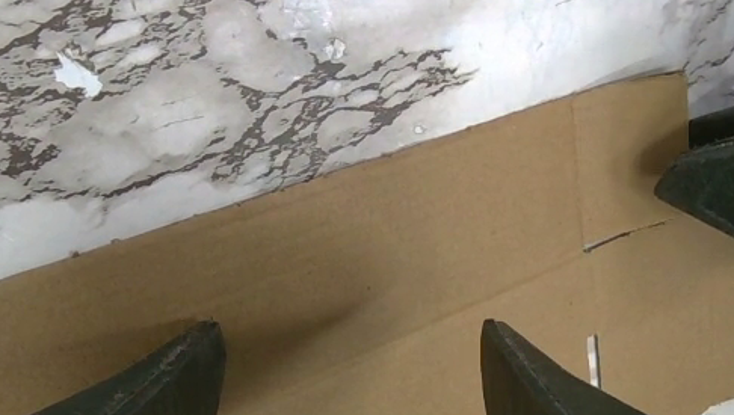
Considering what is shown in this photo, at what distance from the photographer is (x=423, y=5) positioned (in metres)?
0.16

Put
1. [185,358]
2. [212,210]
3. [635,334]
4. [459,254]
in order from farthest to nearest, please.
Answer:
[635,334] → [459,254] → [212,210] → [185,358]

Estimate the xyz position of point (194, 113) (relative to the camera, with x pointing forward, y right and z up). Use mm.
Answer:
(141, -37, 20)

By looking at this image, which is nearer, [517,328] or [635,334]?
[517,328]

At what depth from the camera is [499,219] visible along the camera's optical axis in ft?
0.60

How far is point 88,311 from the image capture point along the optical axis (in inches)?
5.46

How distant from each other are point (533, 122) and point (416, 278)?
0.05m

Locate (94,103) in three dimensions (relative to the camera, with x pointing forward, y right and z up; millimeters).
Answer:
(132, -54, 20)

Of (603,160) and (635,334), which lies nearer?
(603,160)

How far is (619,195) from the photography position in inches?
7.96

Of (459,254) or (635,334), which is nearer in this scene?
(459,254)

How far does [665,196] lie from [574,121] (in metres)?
0.03

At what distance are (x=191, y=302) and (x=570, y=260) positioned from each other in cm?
11.4

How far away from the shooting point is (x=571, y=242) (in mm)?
197

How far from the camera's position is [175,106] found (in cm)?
14.0

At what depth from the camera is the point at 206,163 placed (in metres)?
0.14

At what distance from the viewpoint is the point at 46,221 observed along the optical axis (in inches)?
5.21

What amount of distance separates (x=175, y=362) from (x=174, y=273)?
0.04m

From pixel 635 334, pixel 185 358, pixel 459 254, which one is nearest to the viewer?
pixel 185 358

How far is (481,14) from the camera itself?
168 millimetres

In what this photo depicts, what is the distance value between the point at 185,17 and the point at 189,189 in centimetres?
3.6

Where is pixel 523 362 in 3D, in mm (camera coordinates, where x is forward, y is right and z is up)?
(111, 27, -27)

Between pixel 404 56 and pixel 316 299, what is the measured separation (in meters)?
0.06
